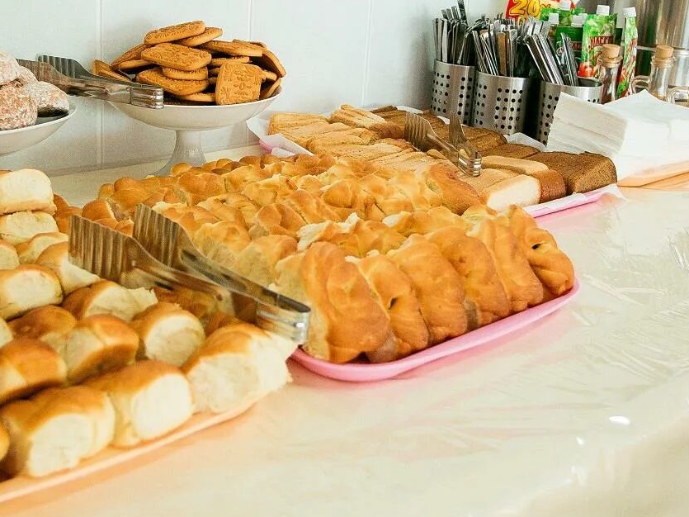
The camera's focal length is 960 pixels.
How far from the camera would you say the pink serving tray located at column 435, row 350 is (cm)? Round it.
Answer: 73
